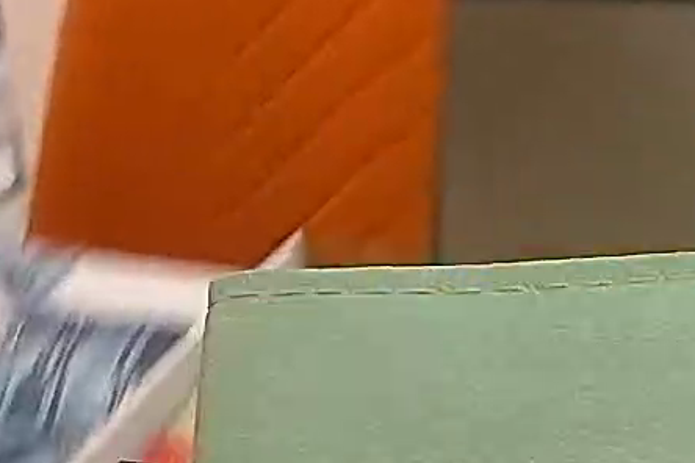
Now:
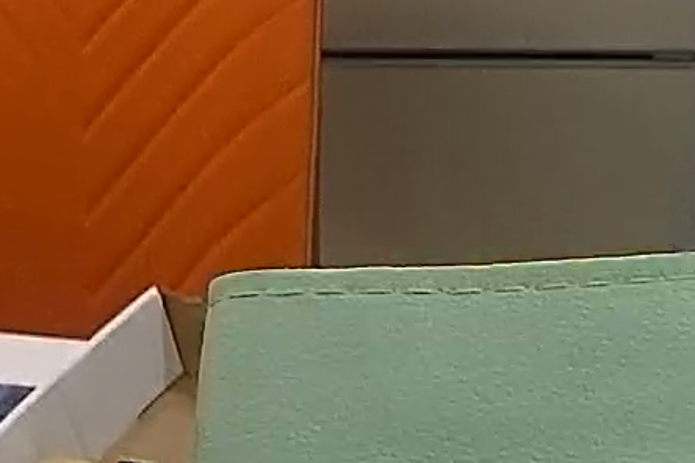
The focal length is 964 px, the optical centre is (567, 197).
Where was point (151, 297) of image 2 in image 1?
[287, 256]
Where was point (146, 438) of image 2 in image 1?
hidden
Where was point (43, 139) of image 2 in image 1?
[182, 80]
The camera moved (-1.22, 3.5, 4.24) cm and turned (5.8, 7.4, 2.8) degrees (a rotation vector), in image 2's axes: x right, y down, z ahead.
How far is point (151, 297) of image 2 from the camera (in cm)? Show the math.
Same point in image 1: (287, 256)
Lens distortion: too large to triangulate
Depth: about 34.4 cm
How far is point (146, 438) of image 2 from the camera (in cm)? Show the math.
Same point in image 1: hidden, so can't triangulate
Depth: about 32.6 cm
